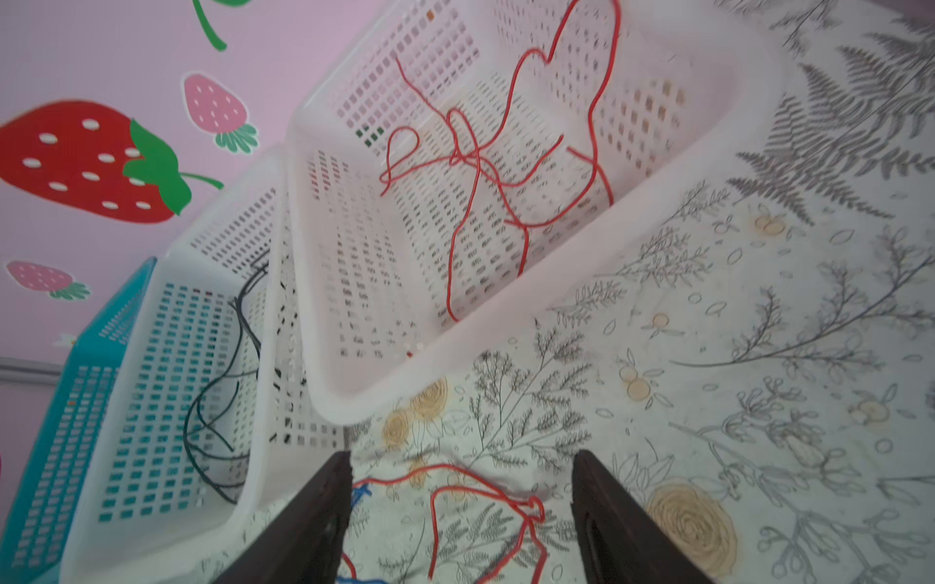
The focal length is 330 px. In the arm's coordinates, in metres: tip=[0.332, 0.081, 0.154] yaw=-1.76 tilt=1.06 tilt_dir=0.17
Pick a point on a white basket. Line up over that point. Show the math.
White basket: at (693, 92)
Spot straight below the gripper: (579, 469)
Gap right in the picture ≈ 0.099 m
Gap up in the picture ≈ 0.145 m
Picture right, in the arm's axes = (cos(yaw), sin(yaw)) = (cos(-1.76), sin(-1.76)) = (-0.188, -0.982)
Picture up, in the arm's axes = (-sin(yaw), cos(yaw)) = (0.982, -0.188)
Move = gap right × picture right + gap up × picture up = 0.099 × (-0.188, -0.982) + 0.145 × (0.982, -0.188) = (0.124, -0.124) m
Goal = tip + move = (0.332, 0.081) + (0.124, -0.124) = (0.456, -0.043) m
Distance to move = √(0.124² + (-0.124)²) = 0.175 m
Lined up before moving (within 0.02 m)? 0.175 ≥ 0.02, so no
